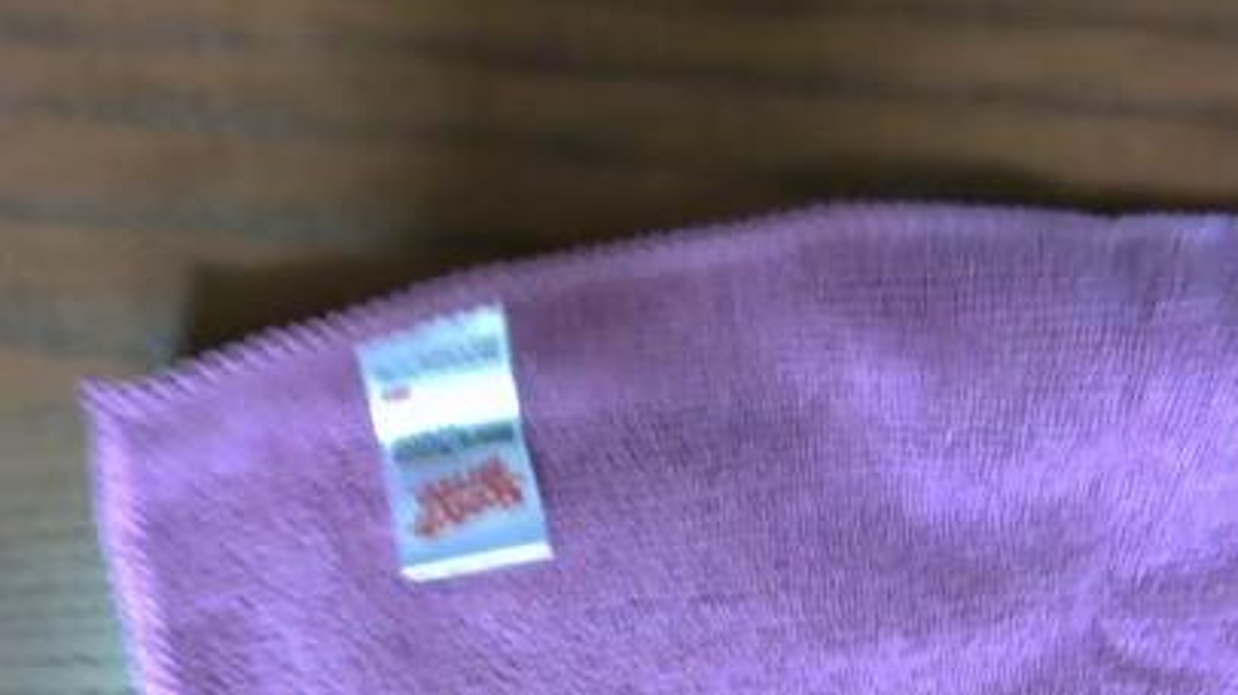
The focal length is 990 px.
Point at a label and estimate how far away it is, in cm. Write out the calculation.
Pixel: (465, 501)
Opposite edges: (429, 324), (477, 570)
Apparent size = sqrt((477 - 429)**2 + (570 - 324)**2) = 251 px
True size ~ 3.6 cm
Distance = focal length * true size / apparent size = 990 * 3.6 / 251 = 14.2 cm
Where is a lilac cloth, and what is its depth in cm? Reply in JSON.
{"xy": [1013, 605], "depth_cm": 15.0}
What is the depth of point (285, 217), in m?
0.141
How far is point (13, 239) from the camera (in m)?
0.139
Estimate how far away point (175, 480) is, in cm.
14.2
